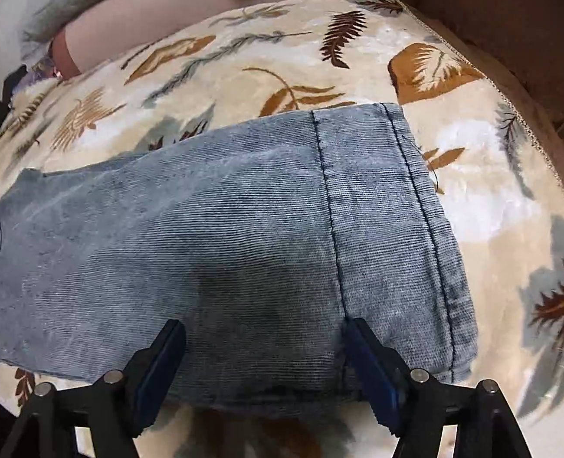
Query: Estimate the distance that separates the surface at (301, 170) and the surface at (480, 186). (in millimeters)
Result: 129 millimetres
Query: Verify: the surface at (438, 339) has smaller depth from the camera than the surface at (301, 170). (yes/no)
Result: yes
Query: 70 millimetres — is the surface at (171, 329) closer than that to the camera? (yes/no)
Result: no
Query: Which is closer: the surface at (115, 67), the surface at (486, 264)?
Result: the surface at (486, 264)
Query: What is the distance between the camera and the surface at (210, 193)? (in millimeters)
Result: 148 millimetres
